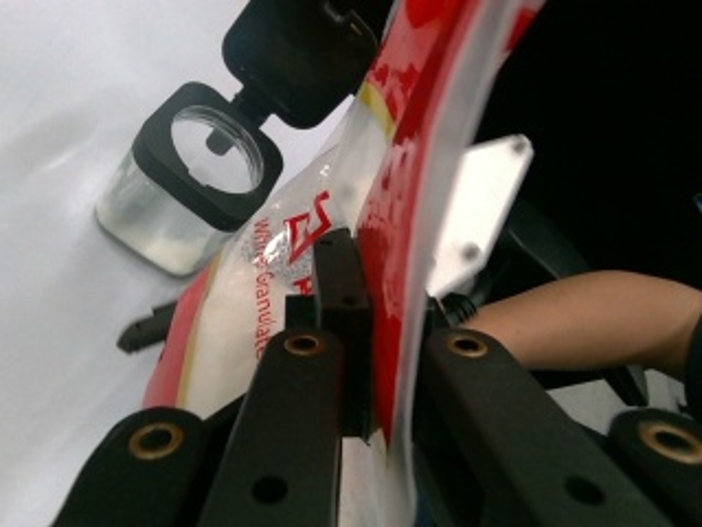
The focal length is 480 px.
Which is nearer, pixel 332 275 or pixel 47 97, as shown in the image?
pixel 332 275

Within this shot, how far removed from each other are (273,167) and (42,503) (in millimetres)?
205

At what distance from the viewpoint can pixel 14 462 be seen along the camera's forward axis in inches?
7.94

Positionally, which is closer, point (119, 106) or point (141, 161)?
point (141, 161)

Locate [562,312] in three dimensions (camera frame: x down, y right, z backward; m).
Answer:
(0.036, 0.153, -0.361)

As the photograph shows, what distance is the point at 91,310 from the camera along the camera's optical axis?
25.2 centimetres

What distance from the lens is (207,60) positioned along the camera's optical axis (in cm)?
39.9

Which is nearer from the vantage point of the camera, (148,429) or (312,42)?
(148,429)

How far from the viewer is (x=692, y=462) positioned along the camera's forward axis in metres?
0.058

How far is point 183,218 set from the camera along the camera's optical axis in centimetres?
25.0

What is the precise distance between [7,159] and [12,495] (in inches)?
6.97

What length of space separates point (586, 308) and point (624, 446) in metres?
0.335

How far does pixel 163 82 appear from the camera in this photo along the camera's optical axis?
1.165 feet

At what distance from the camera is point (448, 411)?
6.7 cm

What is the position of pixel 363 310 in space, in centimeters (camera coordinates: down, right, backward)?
(0.8, 0.2, -8.7)

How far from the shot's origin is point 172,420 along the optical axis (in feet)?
0.196

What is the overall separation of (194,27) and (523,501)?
45.1cm

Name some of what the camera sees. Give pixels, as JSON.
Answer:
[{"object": "pouch", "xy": [303, 264]}]
